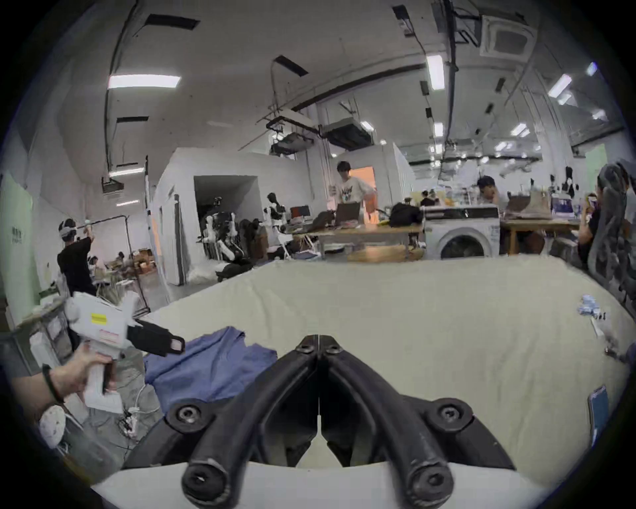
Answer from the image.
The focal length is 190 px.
Estimate the distance from the camera to point (251, 227).
roughly 469.9 centimeters
I need the actual distance from point (200, 331) to point (347, 337), not the on-screen one.
roughly 47.2 centimeters
From where the camera sits, does point (347, 337) lie nearer than point (448, 221)? Yes or no?
yes
Does point (372, 285) lie farther from the camera than point (428, 303)? Yes or no?
yes
Of point (200, 331) and point (189, 283), which lies nearer to the camera?
point (200, 331)
